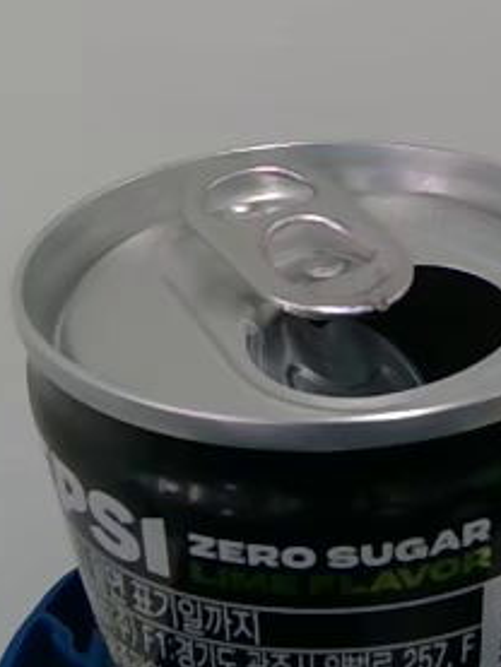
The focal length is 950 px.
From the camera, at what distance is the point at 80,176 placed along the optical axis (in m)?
0.246

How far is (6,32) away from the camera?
22.6 centimetres

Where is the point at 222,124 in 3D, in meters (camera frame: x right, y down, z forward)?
(-0.007, -0.057, 0.256)

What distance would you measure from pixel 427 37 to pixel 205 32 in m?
0.070

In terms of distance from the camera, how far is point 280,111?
26.1 centimetres

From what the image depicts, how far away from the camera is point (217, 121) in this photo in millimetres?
255

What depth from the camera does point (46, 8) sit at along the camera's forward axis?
22.7cm

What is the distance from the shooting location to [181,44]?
243 millimetres

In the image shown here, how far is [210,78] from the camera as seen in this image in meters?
0.250

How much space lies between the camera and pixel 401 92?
0.275 m

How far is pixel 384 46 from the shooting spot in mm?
267

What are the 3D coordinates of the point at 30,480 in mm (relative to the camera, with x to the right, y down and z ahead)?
(-60, 40, 272)

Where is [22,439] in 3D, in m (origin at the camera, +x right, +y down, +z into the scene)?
(-0.061, 0.028, 0.266)

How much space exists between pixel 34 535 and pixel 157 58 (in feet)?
0.450
